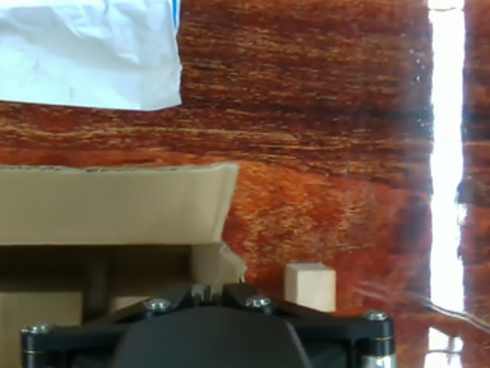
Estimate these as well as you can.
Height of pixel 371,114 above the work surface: 0.0 inches
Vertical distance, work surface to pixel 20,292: 2.4 inches
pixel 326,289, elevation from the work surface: 1.2 inches
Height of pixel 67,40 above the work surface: 1.0 inches
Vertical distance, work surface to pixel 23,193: 7.0 inches
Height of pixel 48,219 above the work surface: 6.7 inches
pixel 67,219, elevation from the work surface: 6.7 inches
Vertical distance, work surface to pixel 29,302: 2.5 inches
